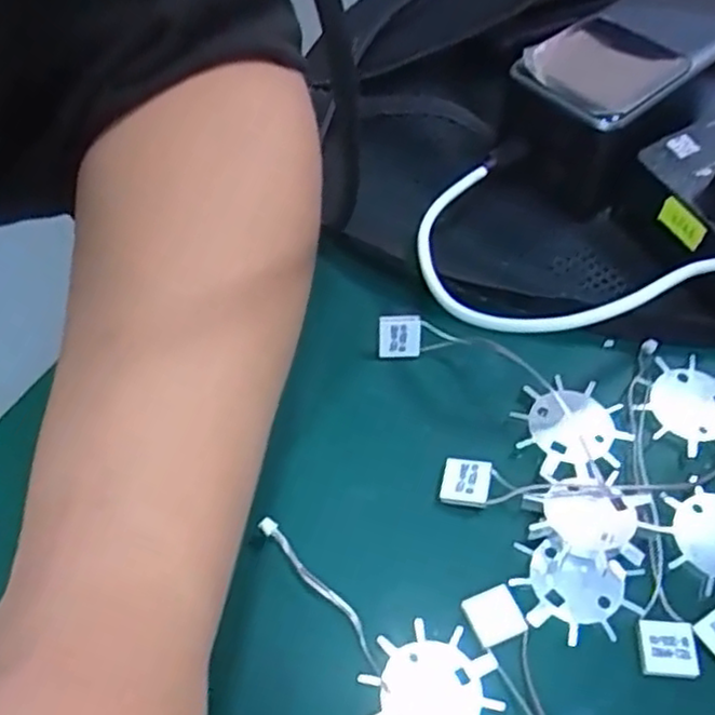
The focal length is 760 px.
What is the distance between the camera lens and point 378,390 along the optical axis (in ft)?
0.949

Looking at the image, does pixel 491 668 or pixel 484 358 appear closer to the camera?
pixel 491 668

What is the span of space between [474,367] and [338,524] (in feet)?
0.265

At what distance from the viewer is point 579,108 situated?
299mm

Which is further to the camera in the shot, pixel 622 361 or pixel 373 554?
pixel 622 361

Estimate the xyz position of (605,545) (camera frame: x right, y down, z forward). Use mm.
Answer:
(78, 60, 241)

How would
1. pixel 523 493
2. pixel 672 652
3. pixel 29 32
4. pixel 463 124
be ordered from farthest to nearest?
pixel 463 124
pixel 523 493
pixel 672 652
pixel 29 32

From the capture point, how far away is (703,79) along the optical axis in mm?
332

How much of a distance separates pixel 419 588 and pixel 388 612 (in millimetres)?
13

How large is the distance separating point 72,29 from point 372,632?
19.7cm

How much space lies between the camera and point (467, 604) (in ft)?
0.778

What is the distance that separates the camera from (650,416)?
0.902 ft

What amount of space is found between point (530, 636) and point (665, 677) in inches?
1.60

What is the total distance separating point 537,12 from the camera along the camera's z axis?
0.379 meters

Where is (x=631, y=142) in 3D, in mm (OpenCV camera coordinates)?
(107, -84, 305)

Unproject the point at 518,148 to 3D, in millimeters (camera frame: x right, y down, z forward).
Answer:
(68, -88, 329)

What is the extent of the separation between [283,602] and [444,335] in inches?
4.55

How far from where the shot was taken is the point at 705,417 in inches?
10.78

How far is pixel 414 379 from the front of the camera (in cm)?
29.2

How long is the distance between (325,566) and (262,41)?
0.582ft

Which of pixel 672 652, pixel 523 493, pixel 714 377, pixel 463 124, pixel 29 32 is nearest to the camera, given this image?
pixel 29 32

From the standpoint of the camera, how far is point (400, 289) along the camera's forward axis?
1.023ft
